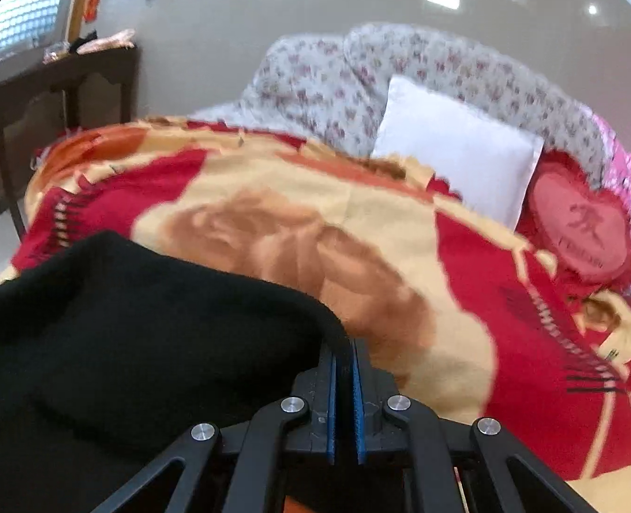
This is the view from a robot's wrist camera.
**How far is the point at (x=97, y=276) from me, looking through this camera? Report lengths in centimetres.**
~15 cm

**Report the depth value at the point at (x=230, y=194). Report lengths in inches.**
~10 in

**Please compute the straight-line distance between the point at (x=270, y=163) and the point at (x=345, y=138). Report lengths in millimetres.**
~420 mm

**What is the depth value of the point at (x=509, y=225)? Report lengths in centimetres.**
~54 cm

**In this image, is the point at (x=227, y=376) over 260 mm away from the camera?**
Nope

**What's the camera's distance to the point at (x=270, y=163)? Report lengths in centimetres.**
~30 cm

